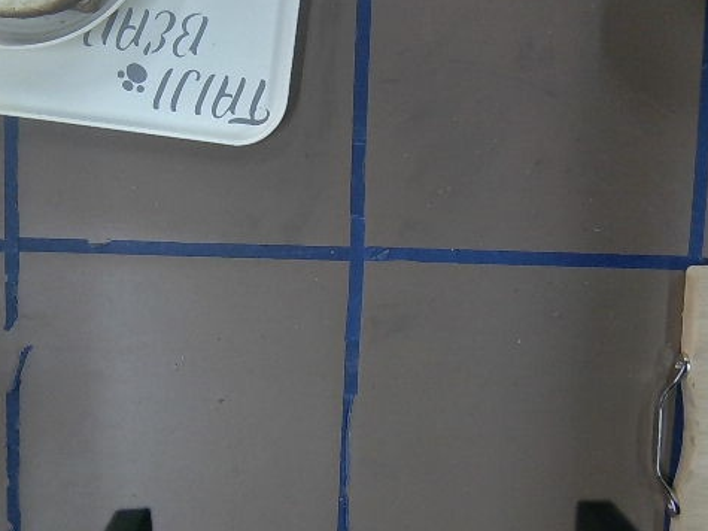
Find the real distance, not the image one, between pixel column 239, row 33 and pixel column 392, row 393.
27.3 cm

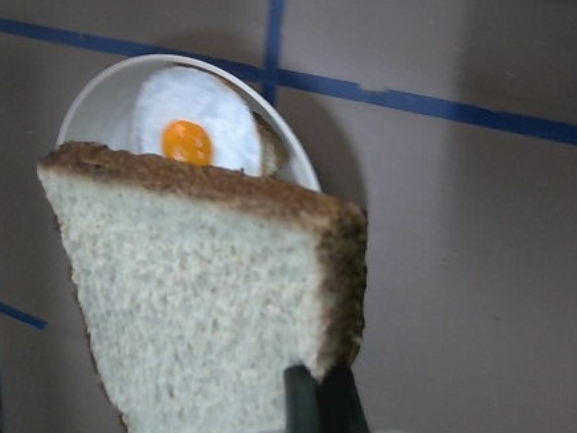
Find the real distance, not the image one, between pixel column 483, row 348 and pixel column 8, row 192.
36.4 cm

